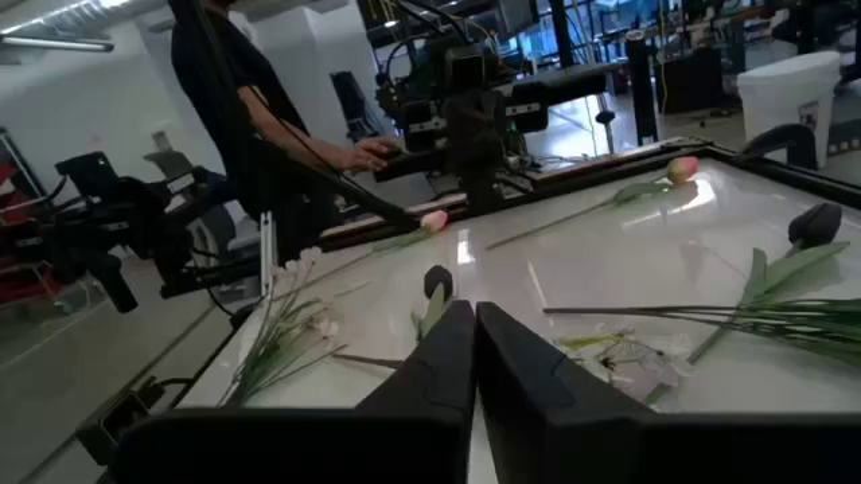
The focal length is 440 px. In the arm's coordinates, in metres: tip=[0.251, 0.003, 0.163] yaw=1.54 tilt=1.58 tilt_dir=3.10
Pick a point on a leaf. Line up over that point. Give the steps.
Leaf: at (809, 257)
Where the gripper would land: below the image
Error right in the image ≈ 0.268 m
Error up in the image ≈ 0.239 m
Image right, in the arm's axes = (cos(yaw), sin(yaw)) = (cos(1.54), sin(1.54)) = (0.031, 1.000)
Image up, in the arm's axes = (-sin(yaw), cos(yaw)) = (-1.000, 0.031)
Move = error right × image right + error up × image up = 0.268 × (0.031, 1.000) + 0.239 × (-1.000, 0.031) = (-0.231, 0.275) m
Target = tip + move = (0.251, 0.003) + (-0.231, 0.275) = (0.020, 0.278) m
Length of the move = √((-0.231)² + 0.275²) = 0.359 m
Lined up to begin with (within 0.02 m)? 0.359 ≥ 0.02, so no
